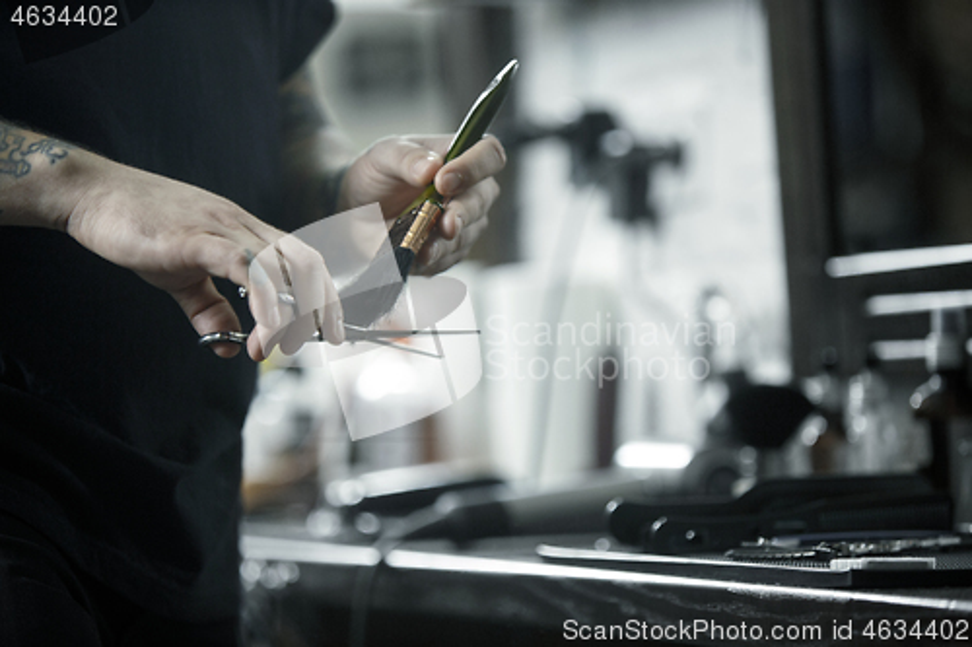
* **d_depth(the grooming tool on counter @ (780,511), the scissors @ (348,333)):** 8 inches
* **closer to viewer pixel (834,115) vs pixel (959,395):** pixel (959,395)
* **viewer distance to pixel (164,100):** 35 inches
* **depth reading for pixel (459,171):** 33 inches
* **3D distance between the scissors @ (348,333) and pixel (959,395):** 23 inches
